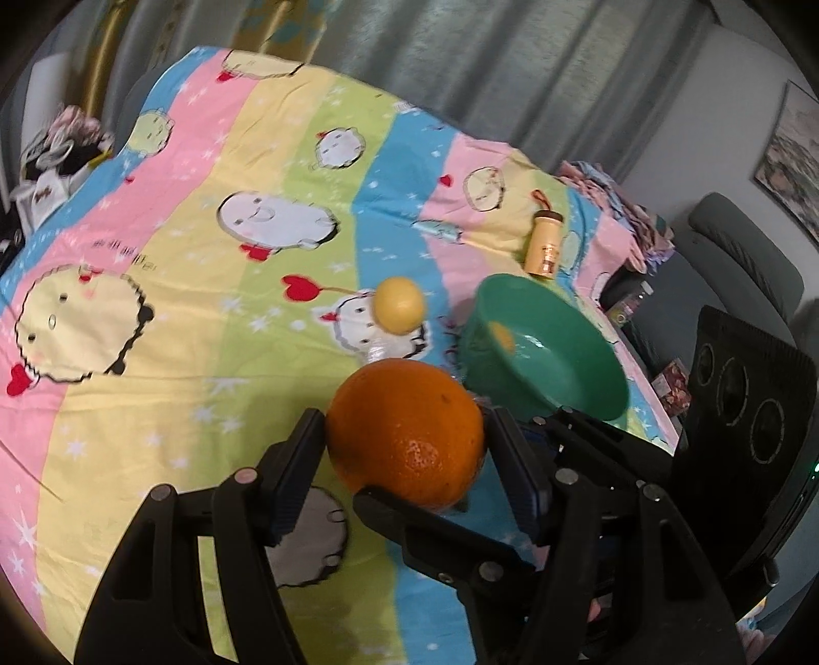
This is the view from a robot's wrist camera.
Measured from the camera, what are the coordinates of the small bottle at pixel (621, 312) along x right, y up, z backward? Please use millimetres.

(597, 62, -747)

